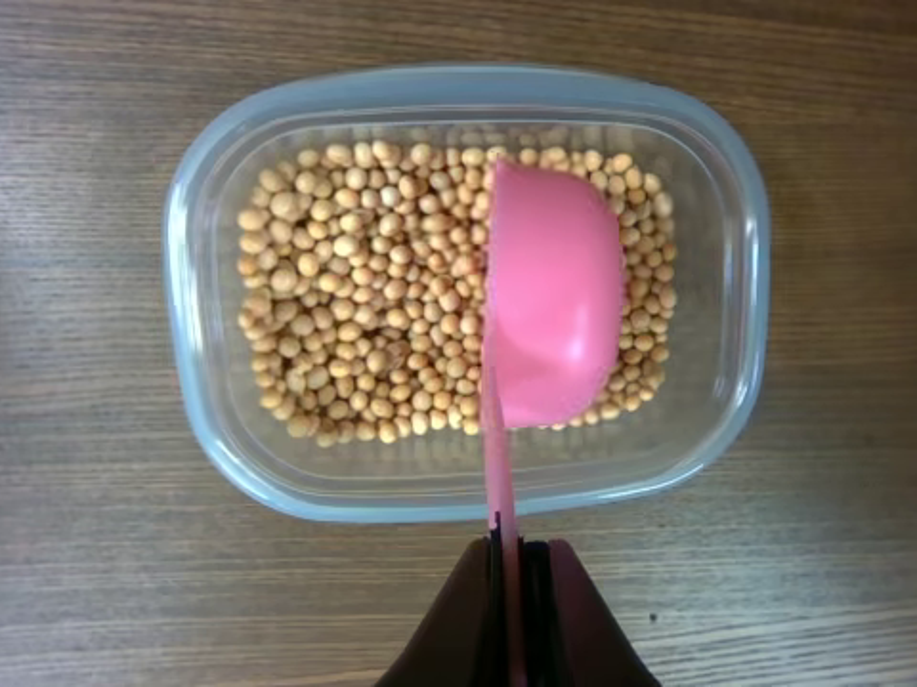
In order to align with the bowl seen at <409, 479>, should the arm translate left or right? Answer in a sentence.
Relative to my fingers, the bowl seen at <409, 479> is on my left.
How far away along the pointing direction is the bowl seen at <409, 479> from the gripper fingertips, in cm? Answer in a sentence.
Projected onto the approach axis, the distance from the fingertips to the bowl seen at <409, 479> comes to 7.6 cm.
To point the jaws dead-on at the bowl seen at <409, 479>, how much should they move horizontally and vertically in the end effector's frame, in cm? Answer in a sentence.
The sideways and vertical offset from the gripper's axis to the bowl seen at <409, 479> is 3.3 cm left and 4.1 cm down.
